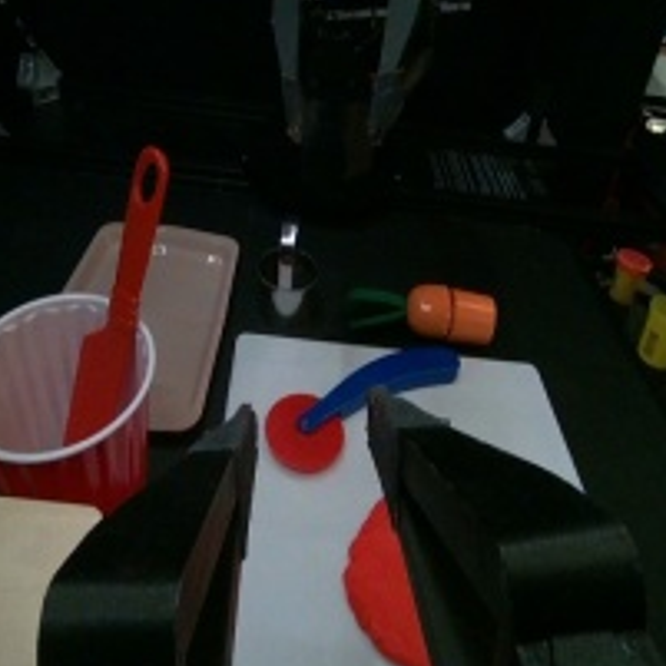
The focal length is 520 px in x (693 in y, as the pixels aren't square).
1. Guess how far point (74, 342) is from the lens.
0.305 m.
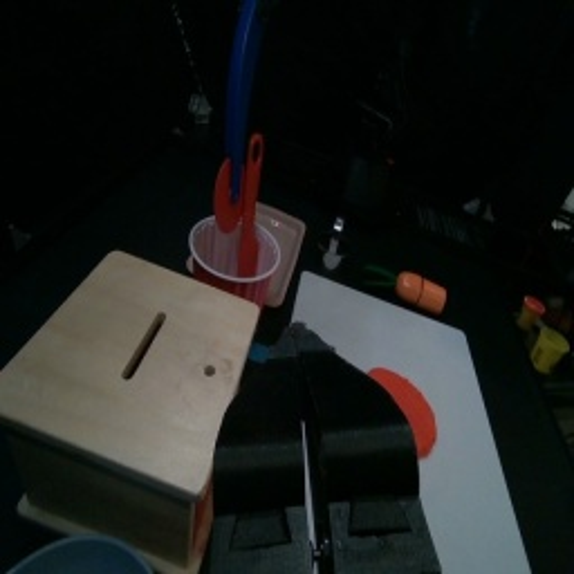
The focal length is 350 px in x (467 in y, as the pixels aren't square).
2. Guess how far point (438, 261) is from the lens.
0.688 m.
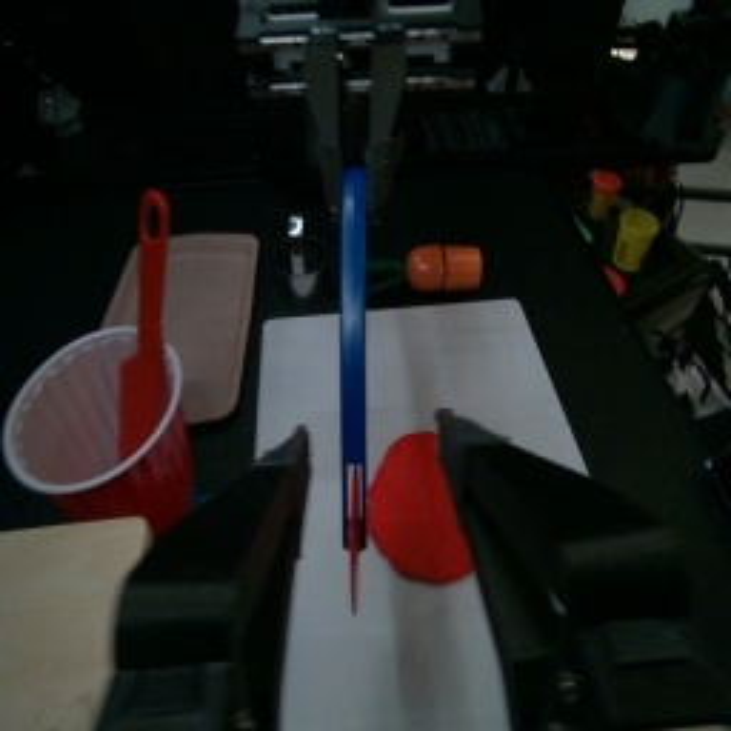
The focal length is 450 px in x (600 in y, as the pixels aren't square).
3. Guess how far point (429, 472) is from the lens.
0.356 m.
